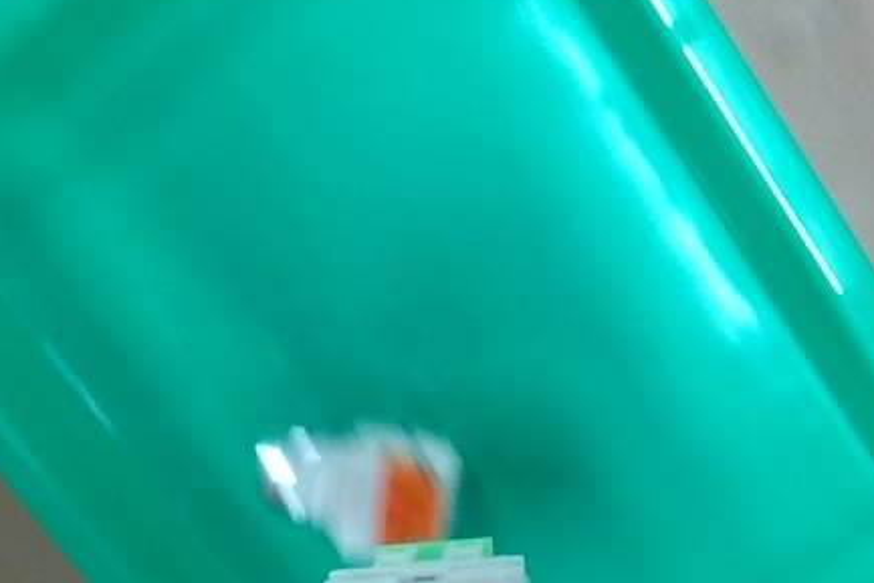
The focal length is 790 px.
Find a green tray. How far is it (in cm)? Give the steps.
Position in the image: (237, 174)
Edges: (78, 564), (780, 125)
Size in the image = √((780 − 78)² + (564 − 125)²) = 828 px
Actual size ≈ 27.0 cm
Distance from the camera = focal length × actual size / size in the image = 790 × 27.0 / 828 = 25.8 cm
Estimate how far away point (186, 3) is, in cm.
24.4
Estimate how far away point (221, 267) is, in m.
0.267
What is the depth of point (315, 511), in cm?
25.3
